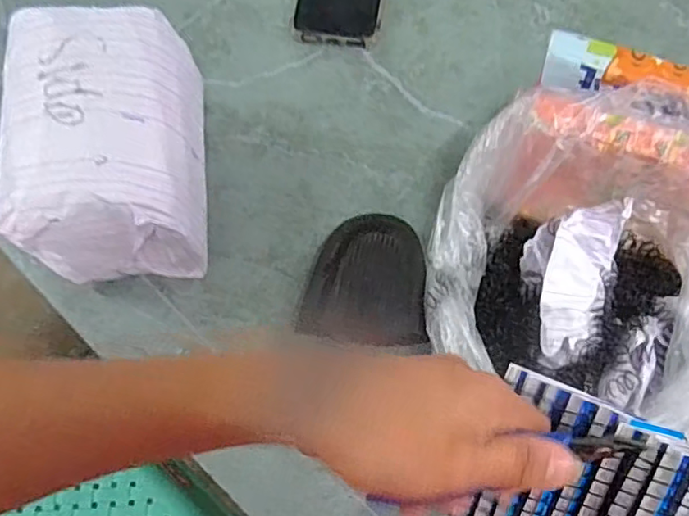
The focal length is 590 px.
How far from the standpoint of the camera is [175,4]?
0.627 meters

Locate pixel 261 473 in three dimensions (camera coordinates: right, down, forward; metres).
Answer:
(-0.060, 0.163, 0.438)

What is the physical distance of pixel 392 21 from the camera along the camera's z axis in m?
0.585

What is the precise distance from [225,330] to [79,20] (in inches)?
9.44

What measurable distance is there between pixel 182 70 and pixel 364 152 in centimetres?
15.3

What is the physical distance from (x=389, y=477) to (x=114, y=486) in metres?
0.601

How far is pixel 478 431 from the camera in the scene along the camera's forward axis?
0.691 ft

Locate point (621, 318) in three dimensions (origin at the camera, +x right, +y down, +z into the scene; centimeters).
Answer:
(20.4, 4.4, 40.0)

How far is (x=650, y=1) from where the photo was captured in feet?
1.880

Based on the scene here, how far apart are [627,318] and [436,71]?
0.293 m

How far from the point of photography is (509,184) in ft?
1.449

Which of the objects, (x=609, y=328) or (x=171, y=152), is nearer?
(x=609, y=328)

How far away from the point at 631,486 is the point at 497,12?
1.590ft

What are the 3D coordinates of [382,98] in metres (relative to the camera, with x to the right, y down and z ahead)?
(0.040, -0.141, 0.558)

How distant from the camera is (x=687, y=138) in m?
0.370

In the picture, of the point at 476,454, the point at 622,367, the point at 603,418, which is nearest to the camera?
the point at 476,454

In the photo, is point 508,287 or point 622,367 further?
point 508,287

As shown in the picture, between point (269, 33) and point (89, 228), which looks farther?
point (269, 33)

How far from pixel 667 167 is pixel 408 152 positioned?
0.225m

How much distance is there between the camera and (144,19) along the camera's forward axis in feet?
1.584

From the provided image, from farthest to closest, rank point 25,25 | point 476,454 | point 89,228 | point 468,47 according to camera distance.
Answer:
point 468,47 → point 25,25 → point 89,228 → point 476,454

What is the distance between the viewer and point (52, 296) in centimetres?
52.0

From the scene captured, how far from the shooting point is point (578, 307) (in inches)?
14.72
